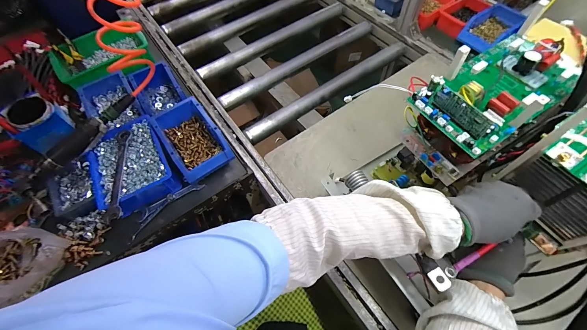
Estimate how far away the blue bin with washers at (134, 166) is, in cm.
59.3
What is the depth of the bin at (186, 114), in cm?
61.9
